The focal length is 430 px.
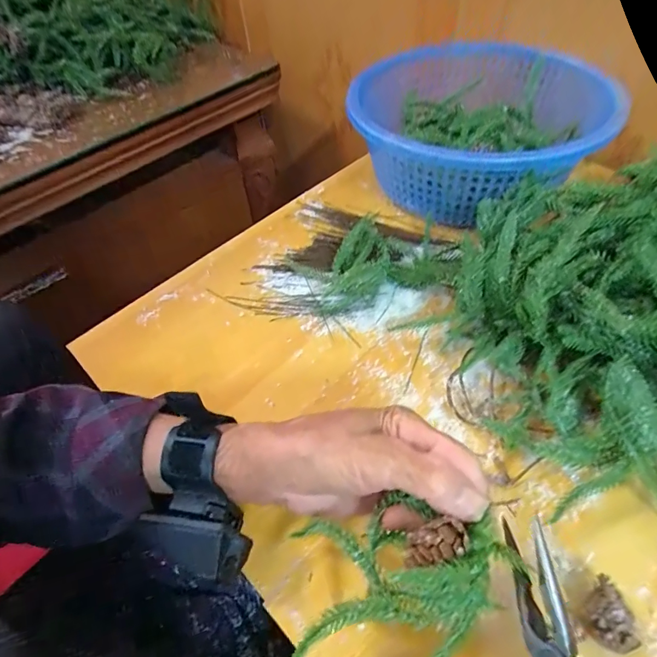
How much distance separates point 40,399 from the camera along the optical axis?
27.7cm

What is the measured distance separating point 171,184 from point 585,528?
0.739 metres

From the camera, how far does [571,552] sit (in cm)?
27.2

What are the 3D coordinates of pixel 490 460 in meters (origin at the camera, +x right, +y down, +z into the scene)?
(0.118, 0.096, 0.310)

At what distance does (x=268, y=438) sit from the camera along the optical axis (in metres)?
0.235

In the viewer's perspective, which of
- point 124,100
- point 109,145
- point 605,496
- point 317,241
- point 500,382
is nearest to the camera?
point 605,496

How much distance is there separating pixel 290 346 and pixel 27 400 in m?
0.196

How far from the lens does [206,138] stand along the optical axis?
0.695 m

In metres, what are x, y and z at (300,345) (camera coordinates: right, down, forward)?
(-0.026, 0.015, 0.386)

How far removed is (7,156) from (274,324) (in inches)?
19.48

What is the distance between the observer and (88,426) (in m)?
0.263

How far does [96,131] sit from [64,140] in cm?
5.2

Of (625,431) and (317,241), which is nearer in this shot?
(625,431)

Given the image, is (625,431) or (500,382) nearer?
(625,431)

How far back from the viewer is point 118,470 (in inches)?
10.18

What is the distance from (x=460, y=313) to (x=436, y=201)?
5.55 inches

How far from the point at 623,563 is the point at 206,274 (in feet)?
1.384

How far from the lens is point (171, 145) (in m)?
0.671

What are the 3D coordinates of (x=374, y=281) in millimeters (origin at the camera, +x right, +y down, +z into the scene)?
(43, -45, 403)

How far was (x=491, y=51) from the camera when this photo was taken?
1.741ft

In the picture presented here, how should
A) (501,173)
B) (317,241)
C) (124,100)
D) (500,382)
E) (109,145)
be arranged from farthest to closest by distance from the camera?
(124,100)
(109,145)
(317,241)
(501,173)
(500,382)

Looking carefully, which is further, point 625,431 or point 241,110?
point 241,110

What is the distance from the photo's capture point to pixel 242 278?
44.7cm
